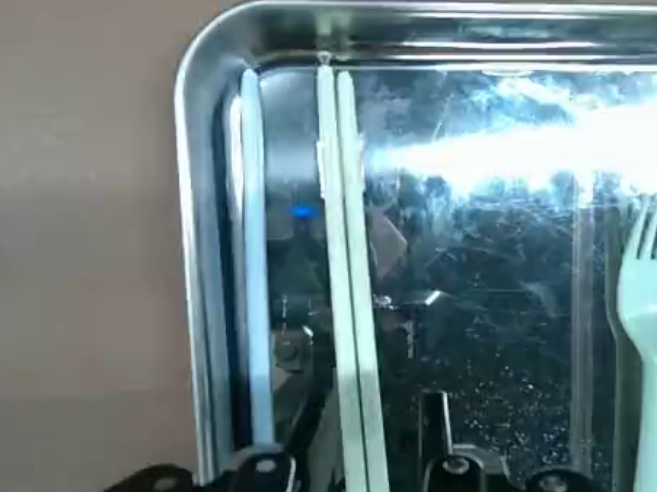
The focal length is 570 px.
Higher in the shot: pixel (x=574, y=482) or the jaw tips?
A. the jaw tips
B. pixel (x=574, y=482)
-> A
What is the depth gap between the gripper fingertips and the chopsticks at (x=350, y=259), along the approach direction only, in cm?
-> 2.4 centimetres
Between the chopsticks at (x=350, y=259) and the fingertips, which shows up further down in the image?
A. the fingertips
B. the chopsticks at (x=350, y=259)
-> A
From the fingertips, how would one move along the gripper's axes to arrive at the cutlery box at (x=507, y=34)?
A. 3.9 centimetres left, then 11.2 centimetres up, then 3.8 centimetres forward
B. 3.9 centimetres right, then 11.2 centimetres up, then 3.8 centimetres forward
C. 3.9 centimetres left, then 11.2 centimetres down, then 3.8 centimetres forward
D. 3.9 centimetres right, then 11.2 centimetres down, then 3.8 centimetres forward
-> B
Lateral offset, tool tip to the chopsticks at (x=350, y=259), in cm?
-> 1.0 centimetres left
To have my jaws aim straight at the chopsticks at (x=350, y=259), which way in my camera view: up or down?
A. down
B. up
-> B
